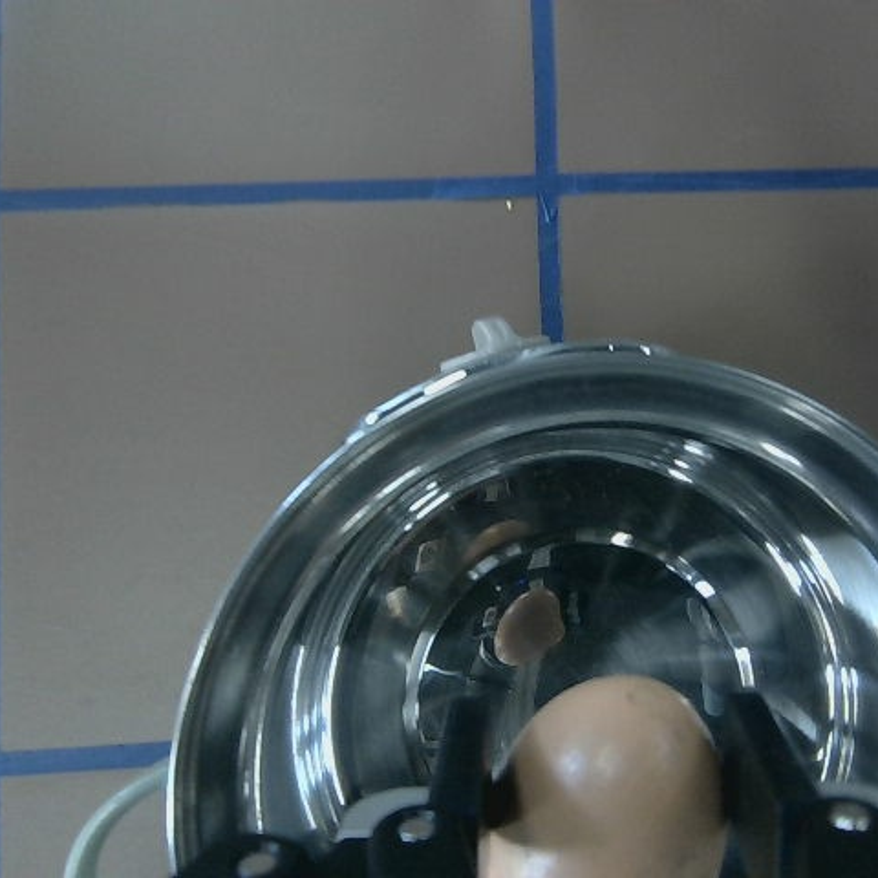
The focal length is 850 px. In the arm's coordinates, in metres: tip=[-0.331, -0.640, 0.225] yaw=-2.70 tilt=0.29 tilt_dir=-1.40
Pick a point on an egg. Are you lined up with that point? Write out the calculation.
Egg: at (604, 791)
Going straight down, the gripper lands at: (604, 746)
Error right in the picture: about -0.001 m
Error up in the picture: about -0.005 m
Picture right, in the arm's axes = (cos(yaw), sin(yaw)) = (cos(-2.70), sin(-2.70)) = (-0.904, -0.427)
Picture up, in the arm's axes = (-sin(yaw), cos(yaw)) = (0.427, -0.904)
Move = error right * picture right + error up * picture up = -0.001 * (-0.904, -0.427) + (-0.005) * (0.427, -0.904) = (-0.001, 0.005) m
Goal = tip + move = (-0.331, -0.640) + (-0.001, 0.005) = (-0.332, -0.635) m
Length of the move = sqrt((-0.001)^2 + 0.005^2) = 0.005 m
Lined up (within 0.02 m)? 0.005 < 0.02, so yes
